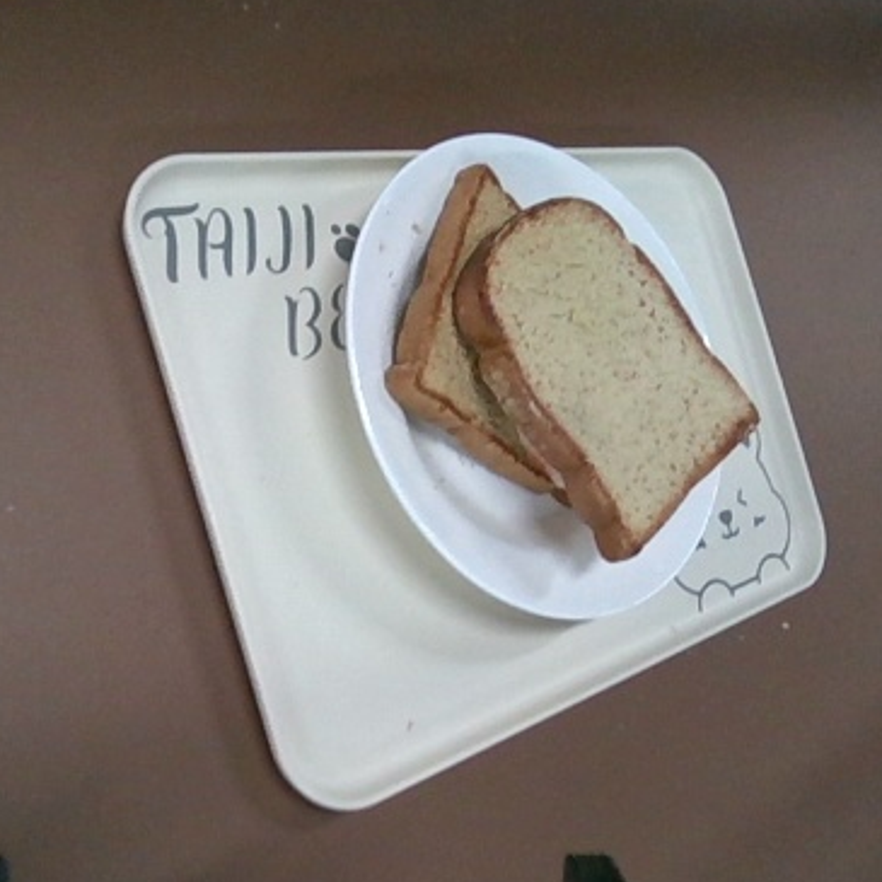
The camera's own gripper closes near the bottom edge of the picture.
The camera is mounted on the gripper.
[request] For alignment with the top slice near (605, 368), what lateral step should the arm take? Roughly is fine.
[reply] Right 5 in
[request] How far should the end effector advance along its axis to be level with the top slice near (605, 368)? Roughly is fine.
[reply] 10 in
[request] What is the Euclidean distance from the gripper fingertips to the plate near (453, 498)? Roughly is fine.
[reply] 11 in
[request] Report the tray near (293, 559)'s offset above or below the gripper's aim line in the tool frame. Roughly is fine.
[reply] Up 1 in
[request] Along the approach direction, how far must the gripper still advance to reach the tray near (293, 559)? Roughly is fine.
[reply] 8 in
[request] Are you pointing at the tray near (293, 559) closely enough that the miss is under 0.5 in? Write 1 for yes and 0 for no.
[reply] 0
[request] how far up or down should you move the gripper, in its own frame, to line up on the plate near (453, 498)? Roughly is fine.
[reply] Up 2 in
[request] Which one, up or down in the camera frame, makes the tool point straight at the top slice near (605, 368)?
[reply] Up
